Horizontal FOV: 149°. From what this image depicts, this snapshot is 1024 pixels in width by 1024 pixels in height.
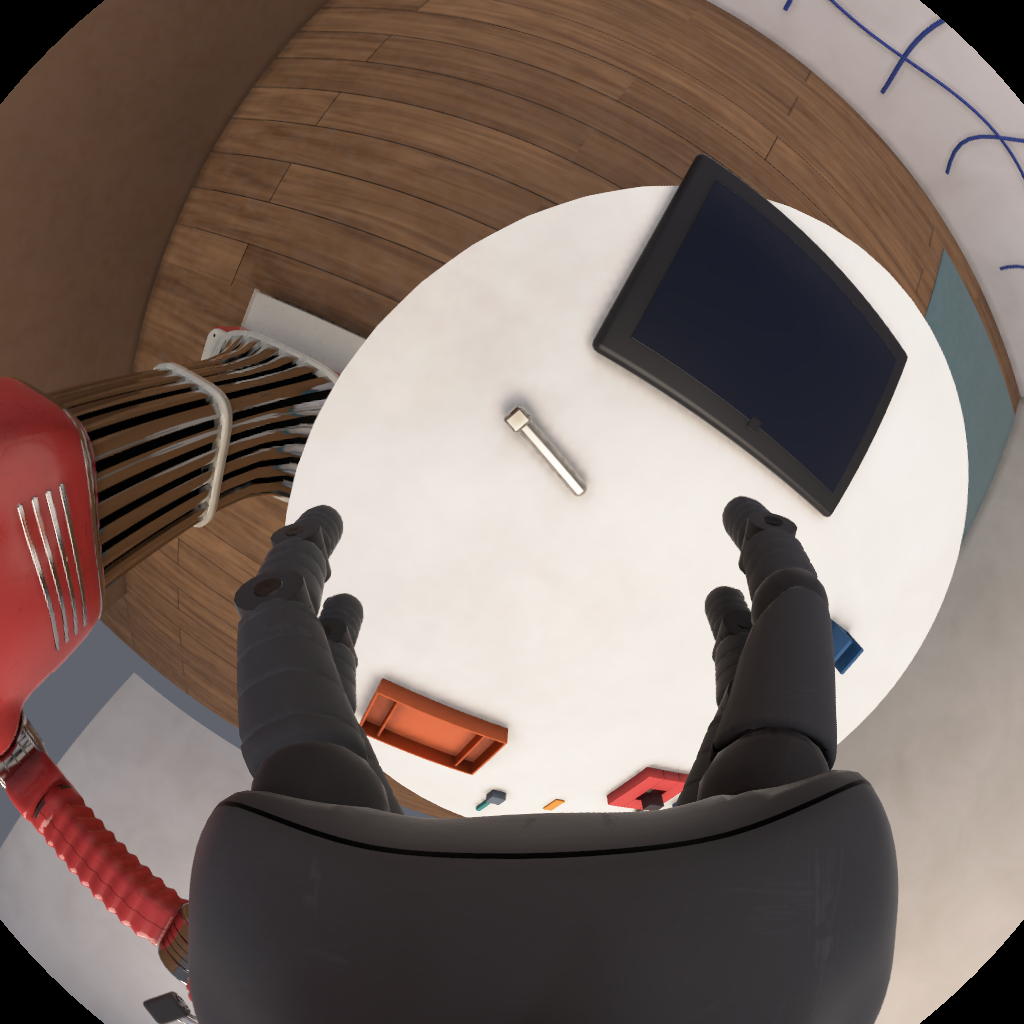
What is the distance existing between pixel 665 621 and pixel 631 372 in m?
0.221

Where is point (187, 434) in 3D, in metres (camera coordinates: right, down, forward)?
(-0.468, -0.112, 0.427)

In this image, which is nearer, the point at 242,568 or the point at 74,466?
the point at 74,466

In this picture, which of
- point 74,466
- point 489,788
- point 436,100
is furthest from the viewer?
point 436,100

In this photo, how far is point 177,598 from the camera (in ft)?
4.233

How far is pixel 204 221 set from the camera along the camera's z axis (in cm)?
74.4

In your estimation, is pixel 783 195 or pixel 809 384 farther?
pixel 783 195

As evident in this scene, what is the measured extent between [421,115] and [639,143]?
1.950ft

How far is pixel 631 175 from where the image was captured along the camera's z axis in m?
0.728

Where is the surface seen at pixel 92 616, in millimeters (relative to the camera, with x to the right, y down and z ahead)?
(-528, 131, 280)

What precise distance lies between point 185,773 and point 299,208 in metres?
2.771

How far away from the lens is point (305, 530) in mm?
105

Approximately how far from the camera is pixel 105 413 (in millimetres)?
285

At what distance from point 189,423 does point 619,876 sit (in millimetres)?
612

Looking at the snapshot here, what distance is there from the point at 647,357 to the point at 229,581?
1.579 meters

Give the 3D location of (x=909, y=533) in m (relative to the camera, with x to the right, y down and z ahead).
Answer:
(0.466, 0.025, 0.294)

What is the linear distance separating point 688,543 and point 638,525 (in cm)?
5.0

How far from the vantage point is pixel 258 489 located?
2.223 feet

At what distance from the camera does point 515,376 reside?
0.857 feet

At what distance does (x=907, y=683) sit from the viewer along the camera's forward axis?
1.115 metres

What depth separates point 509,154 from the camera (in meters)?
0.720

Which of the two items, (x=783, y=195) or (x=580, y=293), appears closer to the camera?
(x=580, y=293)

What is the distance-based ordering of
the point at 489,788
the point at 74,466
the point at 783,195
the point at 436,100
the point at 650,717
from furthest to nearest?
1. the point at 783,195
2. the point at 436,100
3. the point at 489,788
4. the point at 650,717
5. the point at 74,466
